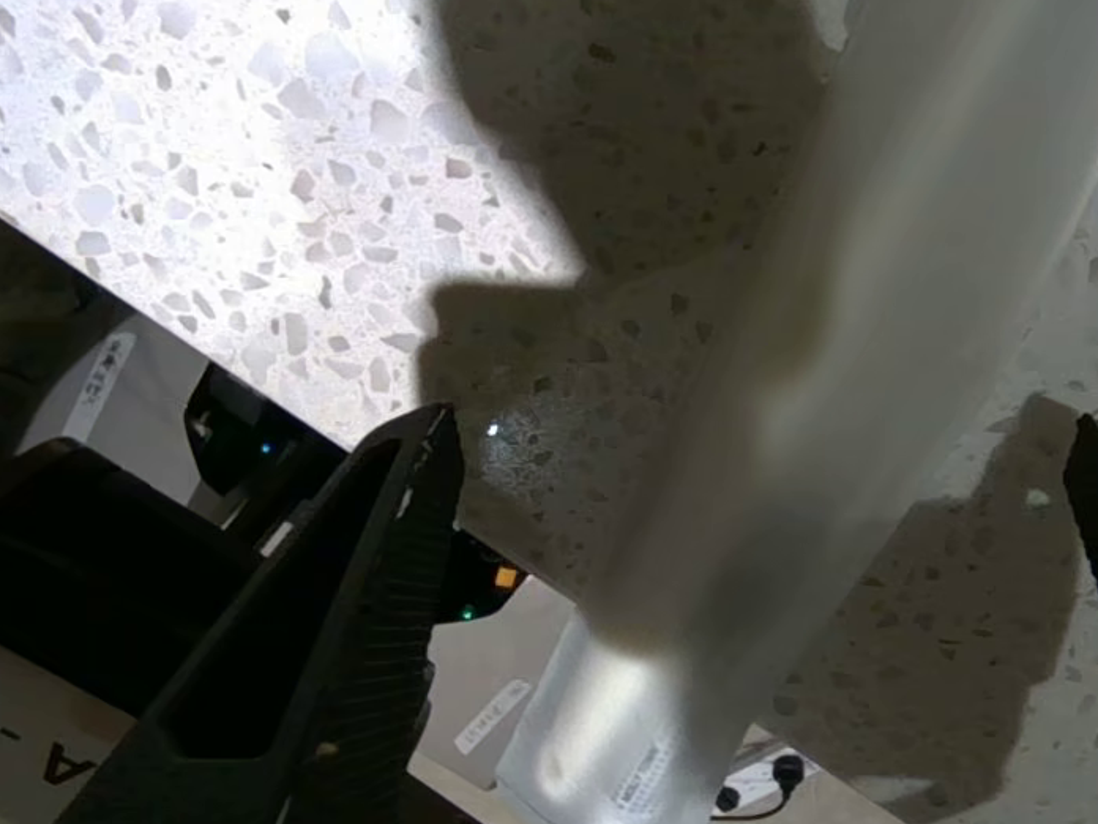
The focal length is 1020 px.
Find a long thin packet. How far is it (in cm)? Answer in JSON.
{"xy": [914, 281], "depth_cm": 12.7}
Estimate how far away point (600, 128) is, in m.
0.13
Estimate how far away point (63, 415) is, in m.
0.90
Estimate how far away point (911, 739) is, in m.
0.17
